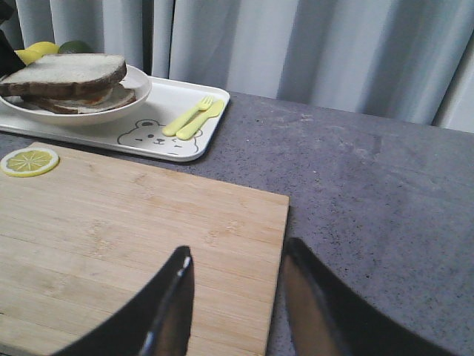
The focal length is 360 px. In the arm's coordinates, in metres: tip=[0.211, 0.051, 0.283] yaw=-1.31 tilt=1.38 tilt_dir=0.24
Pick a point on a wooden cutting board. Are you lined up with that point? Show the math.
Wooden cutting board: at (134, 231)
Spot straight below the gripper: below the image
Offset right in the image ≈ -0.089 m
Offset up in the image ≈ 0.185 m
Image right, in the arm's axes = (cos(yaw), sin(yaw)) = (cos(-1.31), sin(-1.31)) = (0.258, -0.966)
Image up, in the arm's axes = (-sin(yaw), cos(yaw)) = (0.966, 0.258)
Move = offset right × image right + offset up × image up = -0.089 × (0.258, -0.966) + 0.185 × (0.966, 0.258) = (0.156, 0.134) m
New position = tip + move = (0.211, 0.051) + (0.156, 0.134) = (0.367, 0.185) m
Length of the move = √(0.156² + 0.134²) = 0.206 m
Lined up (within 0.02 m)? 0.206 ≥ 0.02, so no
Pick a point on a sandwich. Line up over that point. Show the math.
Sandwich: at (63, 78)
Spot straight below the gripper: below the image
Offset right in the image ≈ -0.216 m
Offset up in the image ≈ 0.375 m
Image right, in the arm's axes = (cos(yaw), sin(yaw)) = (cos(-1.31), sin(-1.31)) = (0.258, -0.966)
Image up, in the arm's axes = (-sin(yaw), cos(yaw)) = (0.966, 0.258)
Move = offset right × image right + offset up × image up = -0.216 × (0.258, -0.966) + 0.375 × (0.966, 0.258) = (0.307, 0.305) m
New position = tip + move = (0.211, 0.051) + (0.307, 0.305) = (0.518, 0.356) m
Length of the move = √(0.307² + 0.305²) = 0.433 m
Lined up to begin with (within 0.02 m)? 0.433 ≥ 0.02, so no
